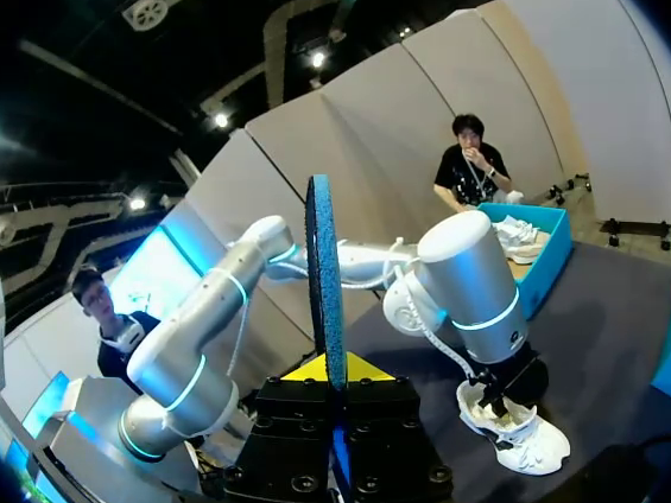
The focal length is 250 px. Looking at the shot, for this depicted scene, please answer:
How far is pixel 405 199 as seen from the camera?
6.579 feet

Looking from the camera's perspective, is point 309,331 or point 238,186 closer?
point 238,186

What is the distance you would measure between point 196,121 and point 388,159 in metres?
4.44

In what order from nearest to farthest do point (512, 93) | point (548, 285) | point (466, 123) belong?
point (548, 285), point (466, 123), point (512, 93)

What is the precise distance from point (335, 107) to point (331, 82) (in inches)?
8.79

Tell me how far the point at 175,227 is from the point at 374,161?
5.564ft

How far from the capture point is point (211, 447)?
809 millimetres

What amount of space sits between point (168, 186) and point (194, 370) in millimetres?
5652

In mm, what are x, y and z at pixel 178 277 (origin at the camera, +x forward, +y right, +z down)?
(1678, -1228, 187)

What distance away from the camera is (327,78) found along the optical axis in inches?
161.82

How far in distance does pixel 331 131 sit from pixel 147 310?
6.732ft

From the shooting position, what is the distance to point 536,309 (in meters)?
0.48

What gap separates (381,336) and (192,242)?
166.1cm

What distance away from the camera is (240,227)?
1.79 meters

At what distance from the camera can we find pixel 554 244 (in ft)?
1.52

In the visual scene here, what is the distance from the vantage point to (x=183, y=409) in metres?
0.26

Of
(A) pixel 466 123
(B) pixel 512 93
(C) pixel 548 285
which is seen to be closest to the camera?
(C) pixel 548 285

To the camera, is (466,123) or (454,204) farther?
(454,204)

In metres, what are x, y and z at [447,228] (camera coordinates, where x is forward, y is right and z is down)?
(0.259, 0.124, -0.027)

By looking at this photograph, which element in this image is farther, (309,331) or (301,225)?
(309,331)

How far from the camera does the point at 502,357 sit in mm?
246

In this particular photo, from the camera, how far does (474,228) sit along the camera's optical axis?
0.750ft

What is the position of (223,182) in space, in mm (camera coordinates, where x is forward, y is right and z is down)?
(1627, -801, -505)
